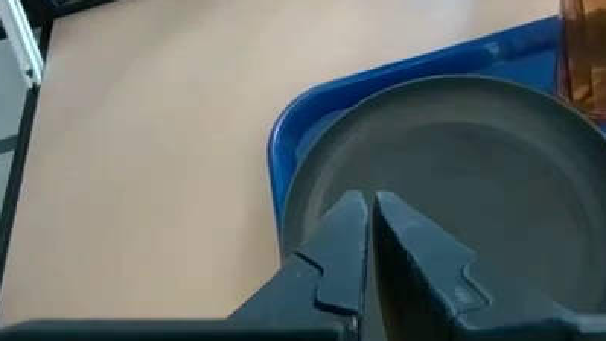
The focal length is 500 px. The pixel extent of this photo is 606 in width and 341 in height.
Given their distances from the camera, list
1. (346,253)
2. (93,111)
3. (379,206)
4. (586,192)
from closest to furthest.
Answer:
(346,253) → (379,206) → (586,192) → (93,111)

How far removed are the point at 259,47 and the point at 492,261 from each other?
340 mm

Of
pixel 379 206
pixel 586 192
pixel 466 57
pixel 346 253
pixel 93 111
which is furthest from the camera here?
pixel 93 111

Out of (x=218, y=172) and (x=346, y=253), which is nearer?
(x=346, y=253)

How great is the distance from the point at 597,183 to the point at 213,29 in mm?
441

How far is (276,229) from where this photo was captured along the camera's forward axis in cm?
40.7

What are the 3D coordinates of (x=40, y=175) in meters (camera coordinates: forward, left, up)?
(0.540, 0.278, -0.005)

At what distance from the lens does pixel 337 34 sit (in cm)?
53.1

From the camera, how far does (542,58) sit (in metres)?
0.435

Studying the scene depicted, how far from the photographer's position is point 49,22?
0.683 m

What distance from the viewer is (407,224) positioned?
0.283ft

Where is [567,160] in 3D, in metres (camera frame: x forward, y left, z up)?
(0.362, -0.201, 0.007)

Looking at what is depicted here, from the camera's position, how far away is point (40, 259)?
482 millimetres

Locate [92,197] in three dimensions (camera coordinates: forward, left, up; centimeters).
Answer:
(50.5, 20.9, -2.6)

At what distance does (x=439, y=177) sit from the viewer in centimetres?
39.2

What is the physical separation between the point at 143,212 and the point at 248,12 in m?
0.267

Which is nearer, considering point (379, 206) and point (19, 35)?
point (379, 206)

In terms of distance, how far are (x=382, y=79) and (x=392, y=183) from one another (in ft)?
0.359

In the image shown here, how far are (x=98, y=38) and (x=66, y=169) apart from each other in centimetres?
19.9

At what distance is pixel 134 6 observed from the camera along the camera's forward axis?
2.147 ft

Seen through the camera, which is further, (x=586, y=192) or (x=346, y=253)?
(x=586, y=192)

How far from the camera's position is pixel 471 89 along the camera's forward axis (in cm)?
40.4

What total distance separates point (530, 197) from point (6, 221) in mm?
497
